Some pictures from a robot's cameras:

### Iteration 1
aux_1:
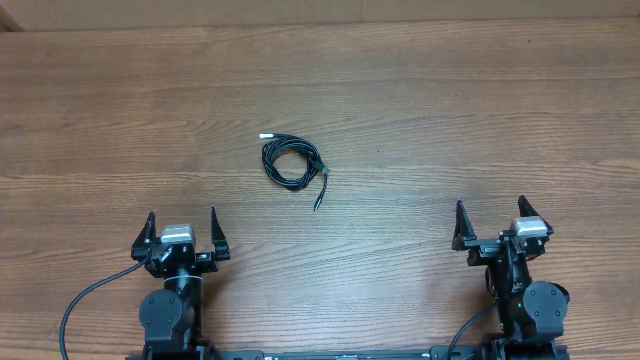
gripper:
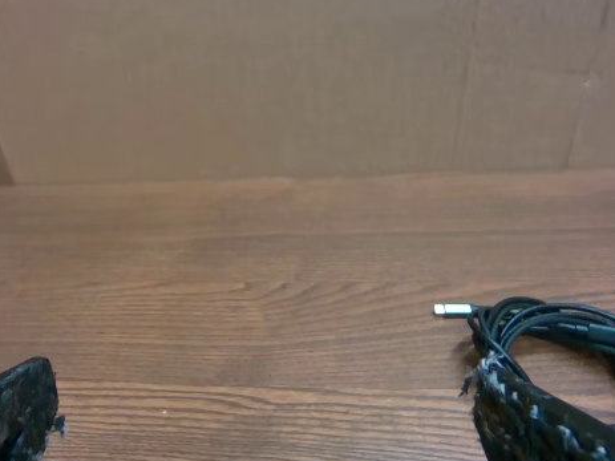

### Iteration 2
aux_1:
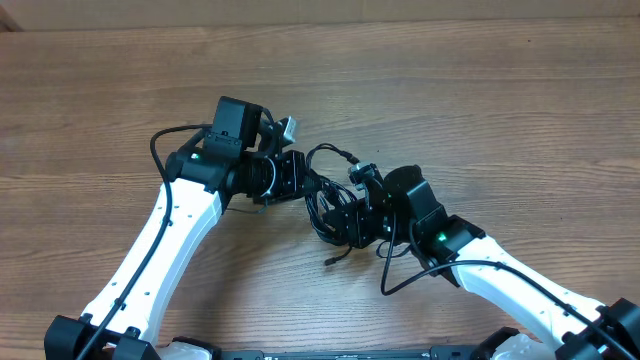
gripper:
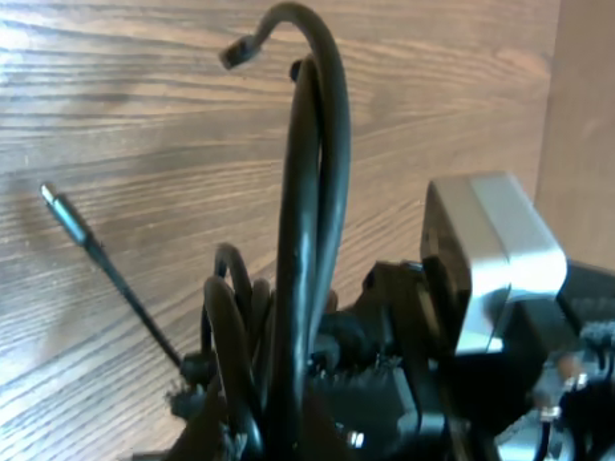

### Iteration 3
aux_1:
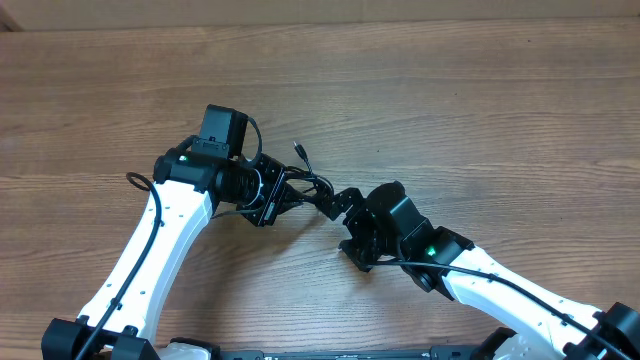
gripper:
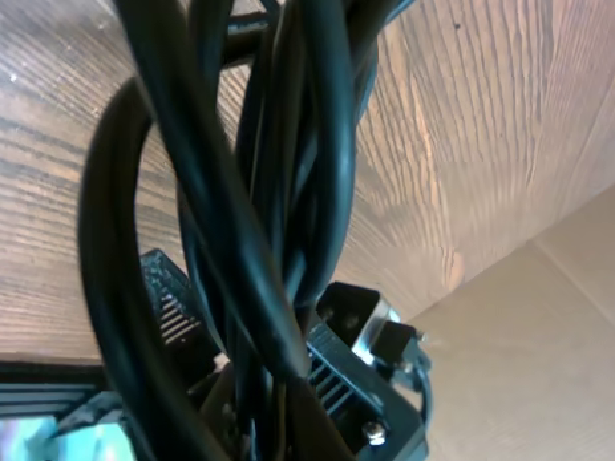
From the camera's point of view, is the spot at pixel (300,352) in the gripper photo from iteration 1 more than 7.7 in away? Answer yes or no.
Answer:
yes
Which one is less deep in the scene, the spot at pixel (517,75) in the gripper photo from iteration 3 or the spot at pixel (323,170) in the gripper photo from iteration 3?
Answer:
The closer one is the spot at pixel (323,170) in the gripper photo from iteration 3.
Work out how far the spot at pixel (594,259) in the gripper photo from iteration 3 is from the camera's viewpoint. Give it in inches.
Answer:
Roughly 33.2 in.
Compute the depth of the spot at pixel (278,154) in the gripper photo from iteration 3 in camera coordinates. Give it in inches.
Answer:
The depth is 3.6 in.
